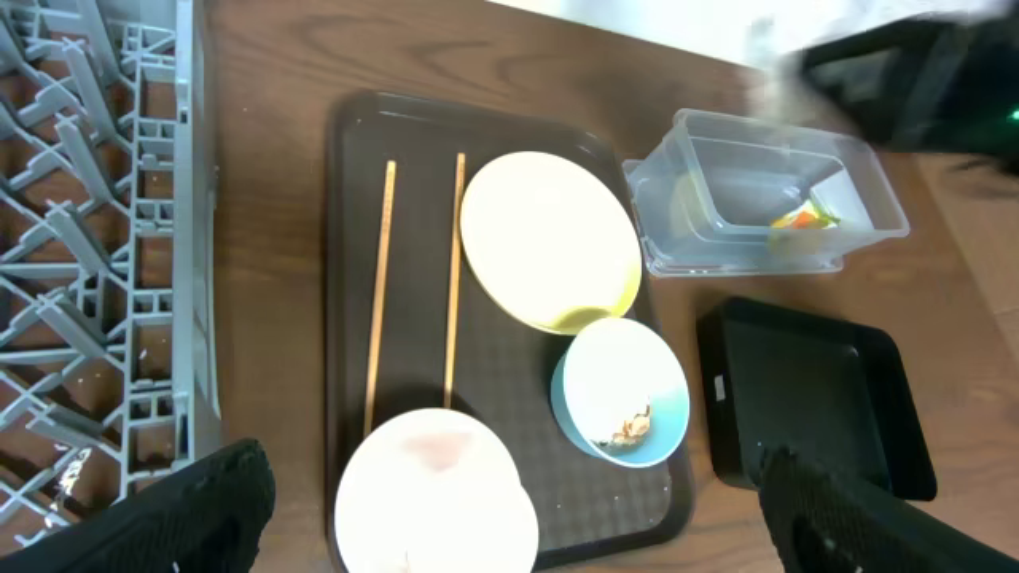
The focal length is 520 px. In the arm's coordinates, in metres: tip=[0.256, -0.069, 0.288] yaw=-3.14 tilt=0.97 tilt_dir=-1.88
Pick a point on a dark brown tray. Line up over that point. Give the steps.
Dark brown tray: pixel (610, 508)
Spot straight below the gripper: (336, 511)
Offset right in the image ~ 0.219 m
Offset up in the image ~ 0.009 m
Image right, in the arm's axes = (cos(yaw), sin(yaw)) = (cos(-3.14), sin(-3.14)) = (-1.000, -0.002)
Image up, in the arm's axes = (-sin(yaw), cos(yaw)) = (0.002, -1.000)
Move = offset right * image right + offset up * image up = 0.219 * (-1.000, -0.002) + 0.009 * (0.002, -1.000) = (-0.219, -0.009) m
New position = tip + move = (0.256, -0.069) + (-0.219, -0.009) = (0.037, -0.078) m
Length of the move = sqrt((-0.219)**2 + (-0.009)**2) = 0.219 m
Lined up already (within 0.02 m)? 0.219 >= 0.02, so no
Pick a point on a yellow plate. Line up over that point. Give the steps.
Yellow plate: pixel (546, 229)
Spot straight below the gripper: (336, 511)
Offset right in the image ~ 0.159 m
Offset up in the image ~ 0.252 m
Image right, in the arm's axes = (cos(yaw), sin(yaw)) = (cos(-3.14), sin(-3.14)) = (-1.000, -0.002)
Image up, in the arm's axes = (-sin(yaw), cos(yaw)) = (0.002, -1.000)
Move = offset right * image right + offset up * image up = 0.159 * (-1.000, -0.002) + 0.252 * (0.002, -1.000) = (-0.158, -0.252) m
New position = tip + move = (0.256, -0.069) + (-0.158, -0.252) = (0.098, -0.321) m
Length of the move = sqrt((-0.158)**2 + (-0.252)**2) = 0.297 m
Lined up already (within 0.02 m)? 0.297 >= 0.02, so no
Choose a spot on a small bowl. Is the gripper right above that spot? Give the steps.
Small bowl: pixel (616, 360)
Spot straight below the gripper: (336, 511)
Offset right in the image ~ 0.225 m
Offset up in the image ~ 0.131 m
Image right, in the arm's axes = (cos(yaw), sin(yaw)) = (cos(-3.14), sin(-3.14)) = (-1.000, -0.002)
Image up, in the arm's axes = (-sin(yaw), cos(yaw)) = (0.002, -1.000)
Move = offset right * image right + offset up * image up = 0.225 * (-1.000, -0.002) + 0.131 * (0.002, -1.000) = (-0.225, -0.131) m
New position = tip + move = (0.256, -0.069) + (-0.225, -0.131) = (0.031, -0.200) m
Length of the move = sqrt((-0.225)**2 + (-0.131)**2) = 0.260 m
Lined up (within 0.02 m)? 0.260 >= 0.02, so no
